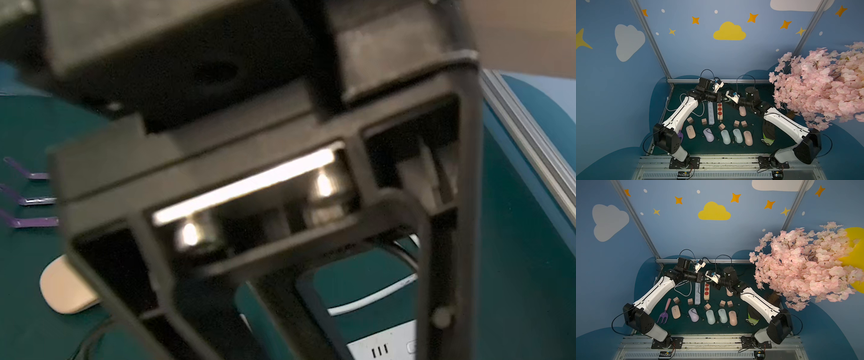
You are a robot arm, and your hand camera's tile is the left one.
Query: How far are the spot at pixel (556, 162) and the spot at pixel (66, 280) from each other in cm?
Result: 61.1 centimetres
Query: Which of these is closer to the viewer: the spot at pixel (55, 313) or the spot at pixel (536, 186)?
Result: The spot at pixel (55, 313)
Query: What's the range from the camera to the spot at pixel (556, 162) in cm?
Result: 55.2 centimetres
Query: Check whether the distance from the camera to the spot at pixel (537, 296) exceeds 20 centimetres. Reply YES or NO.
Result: YES
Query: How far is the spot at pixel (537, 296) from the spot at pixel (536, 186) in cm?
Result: 19.2 centimetres
